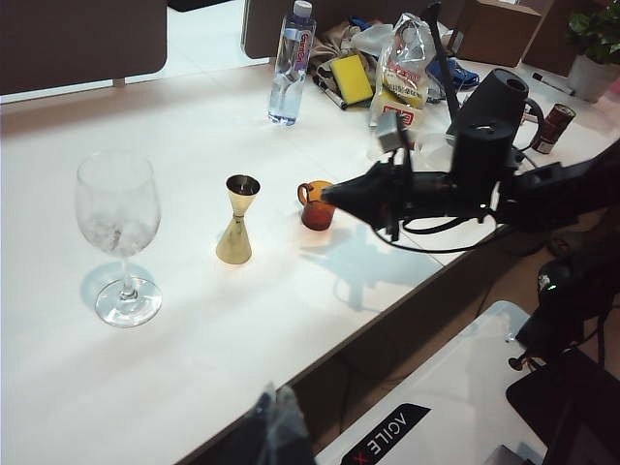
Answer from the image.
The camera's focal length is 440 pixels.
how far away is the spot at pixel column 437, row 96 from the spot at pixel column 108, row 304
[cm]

It comes to 95.2 cm.

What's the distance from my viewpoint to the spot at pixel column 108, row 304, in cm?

I'd estimate 53.5 cm.

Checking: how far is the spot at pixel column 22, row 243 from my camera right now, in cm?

57.6 cm, roughly.

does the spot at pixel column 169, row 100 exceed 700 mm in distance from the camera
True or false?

True

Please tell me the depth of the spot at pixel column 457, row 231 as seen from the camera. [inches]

Close to 31.5 in.

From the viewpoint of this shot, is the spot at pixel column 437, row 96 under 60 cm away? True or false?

False

